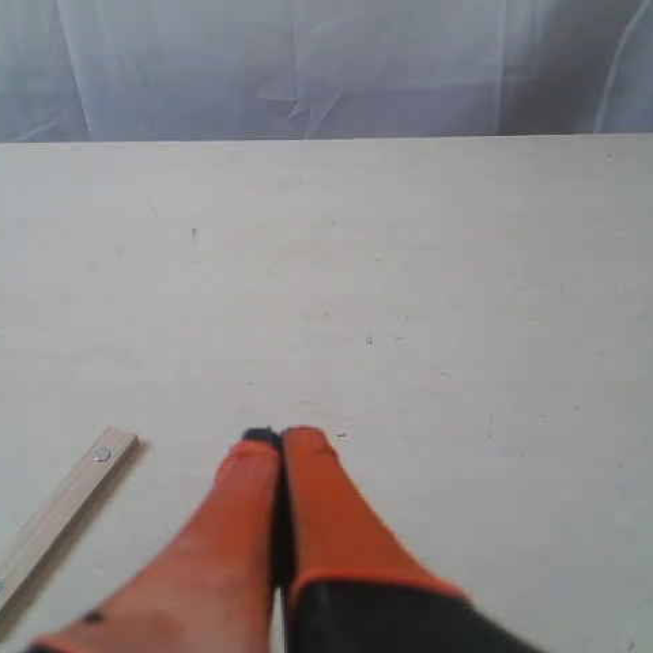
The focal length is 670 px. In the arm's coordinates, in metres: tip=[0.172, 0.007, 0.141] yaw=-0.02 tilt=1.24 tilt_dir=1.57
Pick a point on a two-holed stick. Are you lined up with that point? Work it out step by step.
Two-holed stick: at (46, 529)
Where the gripper would land if lowered vertically: below the picture
Error right in the picture ≈ -0.114 m
Error up in the picture ≈ 0.097 m
Picture right, in the arm's axes = (cos(yaw), sin(yaw)) = (cos(-0.02), sin(-0.02)) = (1.000, -0.020)
Picture up, in the arm's axes = (-sin(yaw), cos(yaw)) = (0.020, 1.000)
Move = error right × picture right + error up × picture up = -0.114 × (1.000, -0.020) + 0.097 × (0.020, 1.000) = (-0.112, 0.099) m
New position = tip + move = (0.172, 0.007) + (-0.112, 0.099) = (0.060, 0.106) m
Length of the move = √((-0.112)² + 0.099²) = 0.149 m
Lined up (within 0.02 m)? 0.149 ≥ 0.02, so no
